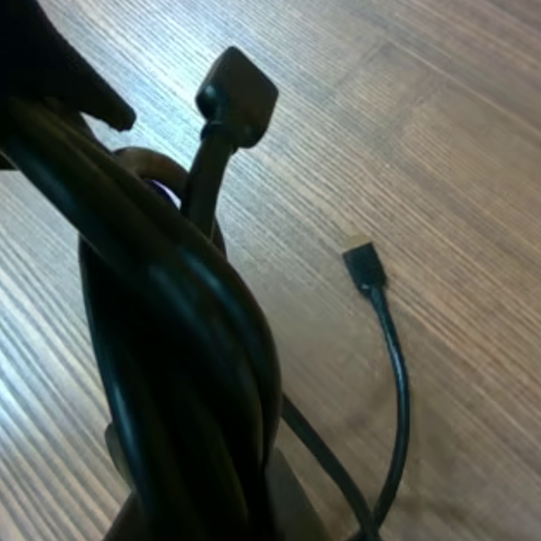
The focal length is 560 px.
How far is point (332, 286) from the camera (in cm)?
27.8
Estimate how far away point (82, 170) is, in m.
0.073
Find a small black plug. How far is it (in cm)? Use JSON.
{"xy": [362, 258], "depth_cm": 27.5}
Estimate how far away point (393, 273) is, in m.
0.274
